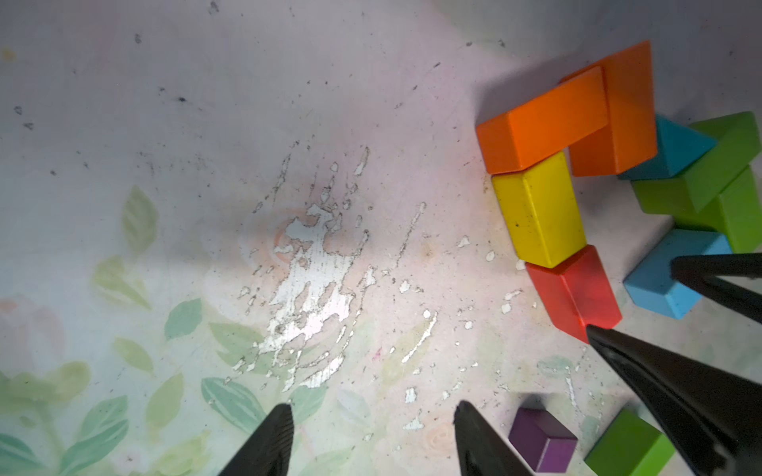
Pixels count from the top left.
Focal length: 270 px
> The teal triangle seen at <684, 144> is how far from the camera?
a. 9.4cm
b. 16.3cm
b. 16.3cm
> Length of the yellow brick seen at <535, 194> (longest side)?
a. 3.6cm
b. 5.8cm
b. 5.8cm
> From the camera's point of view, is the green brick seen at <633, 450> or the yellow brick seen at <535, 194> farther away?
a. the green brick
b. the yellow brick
a. the green brick
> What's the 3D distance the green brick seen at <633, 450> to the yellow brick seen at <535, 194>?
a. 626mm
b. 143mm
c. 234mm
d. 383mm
c. 234mm
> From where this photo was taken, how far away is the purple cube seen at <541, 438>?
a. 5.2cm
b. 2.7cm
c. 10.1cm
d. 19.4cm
d. 19.4cm
